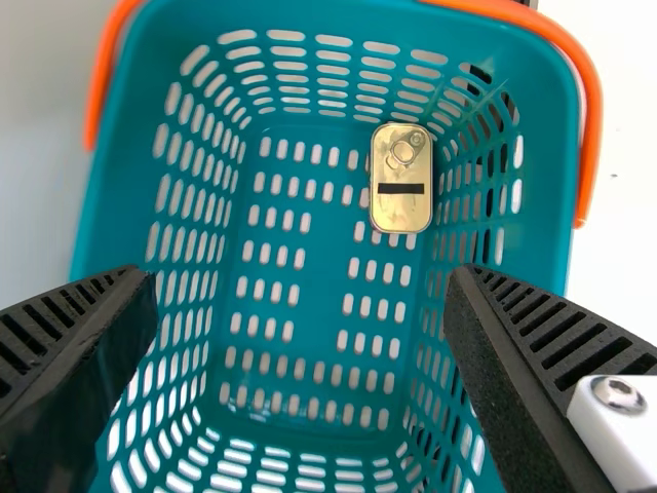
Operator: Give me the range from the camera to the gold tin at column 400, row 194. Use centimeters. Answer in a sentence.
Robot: The camera's distance to the gold tin at column 400, row 194 comes out to 35 centimetres.
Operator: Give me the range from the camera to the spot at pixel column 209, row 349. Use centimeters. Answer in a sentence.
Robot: The camera's distance to the spot at pixel column 209, row 349 comes out to 35 centimetres.
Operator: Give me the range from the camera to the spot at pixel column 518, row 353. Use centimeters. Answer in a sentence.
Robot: The camera's distance to the spot at pixel column 518, row 353 comes out to 8 centimetres.
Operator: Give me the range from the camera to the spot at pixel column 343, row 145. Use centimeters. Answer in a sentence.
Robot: The camera's distance to the spot at pixel column 343, row 145 comes out to 36 centimetres.
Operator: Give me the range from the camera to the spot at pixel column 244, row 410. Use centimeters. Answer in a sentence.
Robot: The camera's distance to the spot at pixel column 244, row 410 comes out to 36 centimetres.
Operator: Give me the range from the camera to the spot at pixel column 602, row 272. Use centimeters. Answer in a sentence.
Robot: The camera's distance to the spot at pixel column 602, row 272 comes out to 27 centimetres.
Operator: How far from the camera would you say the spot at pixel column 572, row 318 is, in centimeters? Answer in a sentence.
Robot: The spot at pixel column 572, row 318 appears at a camera distance of 9 centimetres.
